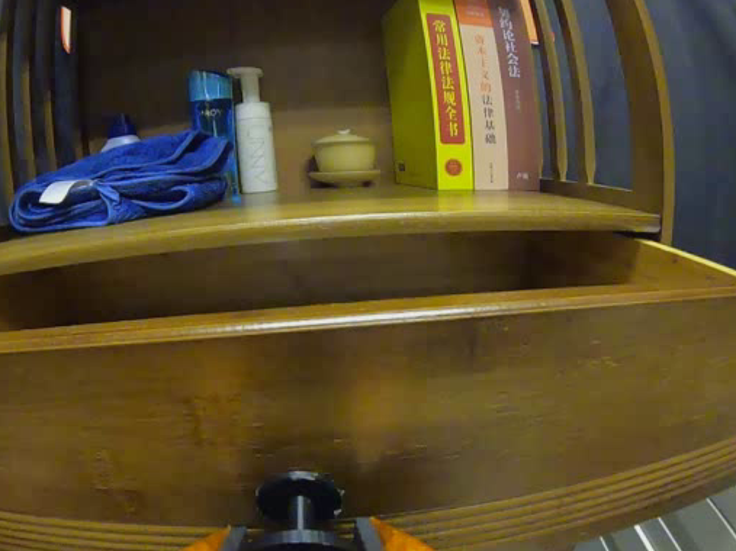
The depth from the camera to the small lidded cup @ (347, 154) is 535 mm.
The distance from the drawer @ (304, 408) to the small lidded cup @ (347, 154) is 442 mm.
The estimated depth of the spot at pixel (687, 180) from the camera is 956 mm.
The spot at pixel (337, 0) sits 560 mm from the camera.
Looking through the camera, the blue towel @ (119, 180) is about 343 mm away.
